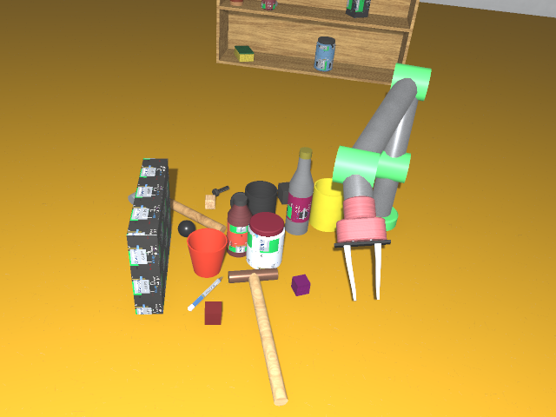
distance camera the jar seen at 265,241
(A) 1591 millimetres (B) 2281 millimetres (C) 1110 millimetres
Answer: C
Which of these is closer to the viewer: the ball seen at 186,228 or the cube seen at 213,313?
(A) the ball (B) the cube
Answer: B
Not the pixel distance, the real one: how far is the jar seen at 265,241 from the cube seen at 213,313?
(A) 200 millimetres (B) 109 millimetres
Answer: A
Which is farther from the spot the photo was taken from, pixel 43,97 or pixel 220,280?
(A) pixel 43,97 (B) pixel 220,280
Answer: A
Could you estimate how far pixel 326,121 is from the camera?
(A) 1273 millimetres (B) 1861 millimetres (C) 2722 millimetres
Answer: B
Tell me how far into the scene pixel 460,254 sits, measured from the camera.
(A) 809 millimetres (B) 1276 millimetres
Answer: B
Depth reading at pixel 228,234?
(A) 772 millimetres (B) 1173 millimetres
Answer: B
